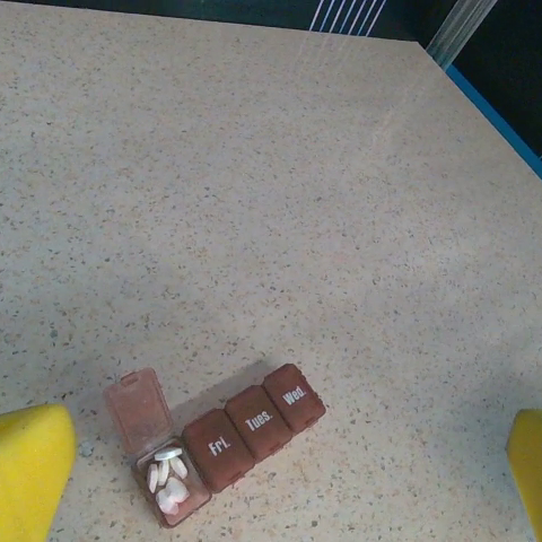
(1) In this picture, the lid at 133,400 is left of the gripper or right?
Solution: Left
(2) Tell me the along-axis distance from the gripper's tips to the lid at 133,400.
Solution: 3.9 inches
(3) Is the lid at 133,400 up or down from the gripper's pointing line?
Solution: Down
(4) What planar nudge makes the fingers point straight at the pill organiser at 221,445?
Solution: 1.5 inches to the left and 4.8 inches down
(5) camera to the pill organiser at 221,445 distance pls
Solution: 9.5 inches
